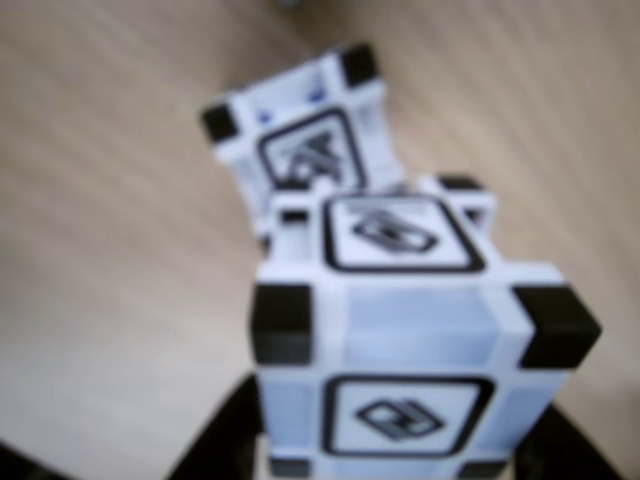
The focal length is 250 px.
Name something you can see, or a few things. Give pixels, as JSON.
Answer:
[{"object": "held cube", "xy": [410, 341]}]

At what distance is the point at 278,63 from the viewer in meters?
0.136
